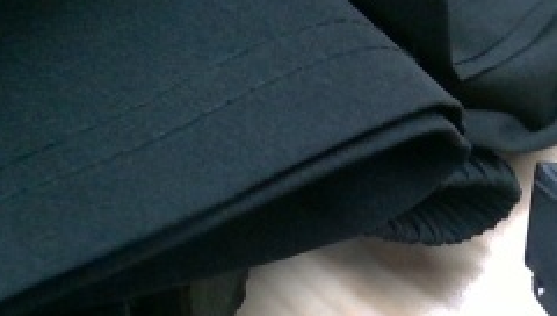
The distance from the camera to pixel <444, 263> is 0.145 metres.
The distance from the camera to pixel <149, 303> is 0.073 metres.
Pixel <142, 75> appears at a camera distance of 0.069 metres.
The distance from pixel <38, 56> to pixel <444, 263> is 0.118 metres.
